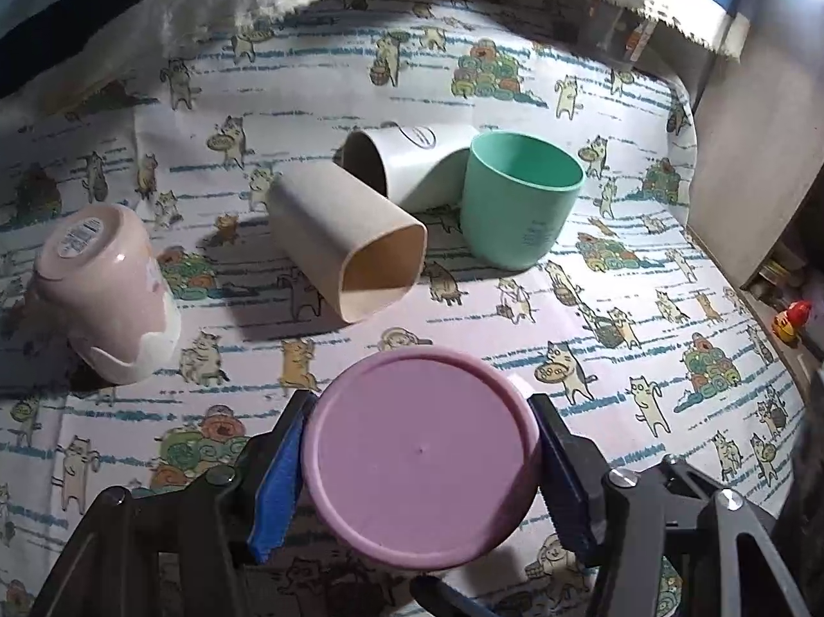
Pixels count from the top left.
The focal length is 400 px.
Filling the blank in 'the green cup at pixel x=521, y=187 is to the ___ of the pale pink cup at pixel x=96, y=269', which word makes it true, right or left? Answer in JSON.
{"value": "right"}

If a photographer sorted just the green cup at pixel x=521, y=187 and the pale pink cup at pixel x=96, y=269 into near and far layers, would the pale pink cup at pixel x=96, y=269 go in the foreground or the background? Answer in JSON.
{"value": "the foreground"}

A person stands in front of the camera, facing it. Which of their hands, left or right, is farther from the pale pink cup at pixel x=96, y=269? Answer in JSON.
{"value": "left"}

Under the convention that brightness falls off with distance from the lens in a depth image, which object shows up more brightly, the white cup at pixel x=414, y=164 or the pale pink cup at pixel x=96, y=269? Answer in JSON.
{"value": "the pale pink cup"}

Pushing the green cup at pixel x=521, y=187 over toward the beige square cup at pixel x=357, y=246: left or right, camera view? Answer in JSON.
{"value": "left"}

